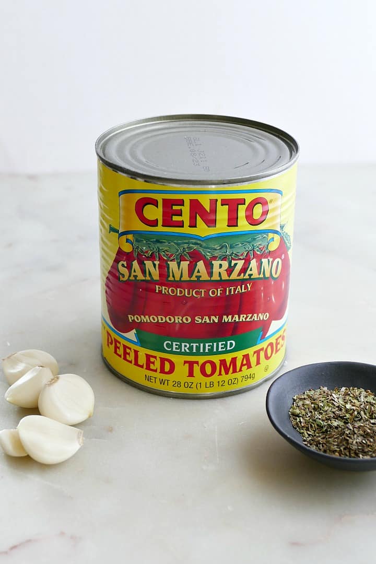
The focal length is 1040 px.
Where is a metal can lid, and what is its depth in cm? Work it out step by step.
Location: (197, 149)
Edges: (95, 148), (298, 151)
Size in the image = √((298 - 95)² + (151 - 148)²) = 203 px
Physical size ≈ 10.6 cm
Distance = focal length × physical size / size in the image = 1040 × 10.6 / 203 = 54.3 cm
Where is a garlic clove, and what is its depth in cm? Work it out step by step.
Location: (48, 439)
Edges: (16, 429), (78, 448)
Size in the image = √((78 - 16)² + (448 - 429)²) = 65 px
Physical size ≈ 3.1 cm
Distance = focal length × physical size / size in the image = 1040 × 3.1 / 65 = 49.6 cm
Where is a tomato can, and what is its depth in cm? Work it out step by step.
Location: (195, 252)
Edges: (192, 396), (197, 114)
Size in the image = √((197 - 192)² + (396 - 114)²) = 282 px
Physical size ≈ 14.3 cm
Distance = focal length × physical size / size in the image = 1040 × 14.3 / 282 = 52.7 cm
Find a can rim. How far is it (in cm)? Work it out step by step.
Location: (203, 181)
Edges: (95, 150), (298, 150)
Size in the image = 298 - 95 = 203 px
Physical size ≈ 10.4 cm
Distance = focal length × physical size / size in the image = 1040 × 10.4 / 203 = 53.3 cm
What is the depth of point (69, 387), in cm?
52.4
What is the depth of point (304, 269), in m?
0.70
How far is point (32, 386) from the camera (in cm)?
52.8
